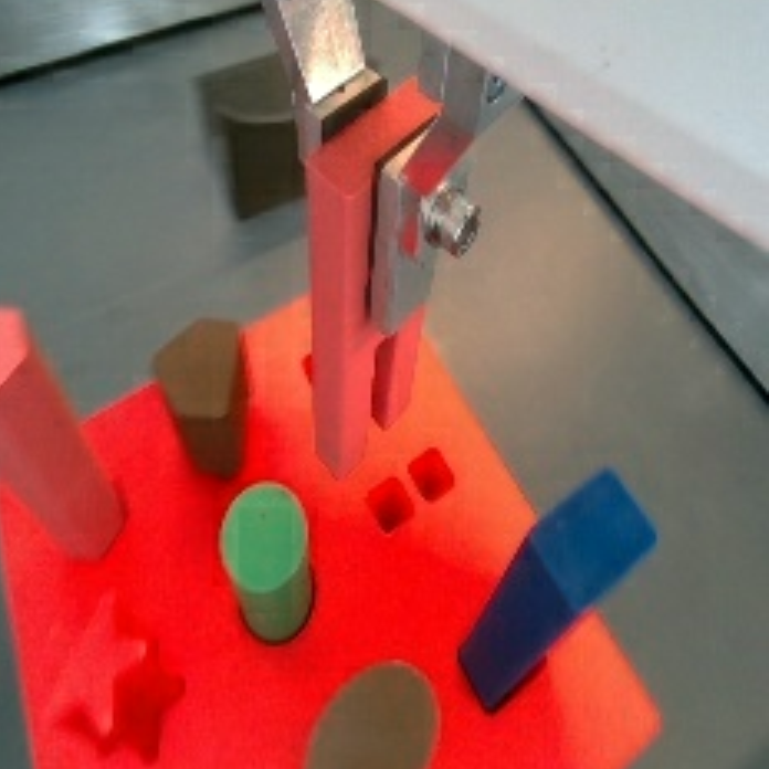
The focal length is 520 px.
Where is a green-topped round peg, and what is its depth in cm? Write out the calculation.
Position in the image: (263, 532)
Opposite edges: (225, 566), (308, 560)
Apparent size = √((308 − 225)² + (566 − 560)²) = 83 px
Real size ≈ 3.0 cm
Depth = focal length × real size ÷ apparent size = 520 × 3.0 ÷ 83 = 18.8 cm
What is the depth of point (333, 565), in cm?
24.3
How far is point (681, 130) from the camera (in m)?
0.061
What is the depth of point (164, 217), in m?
0.417
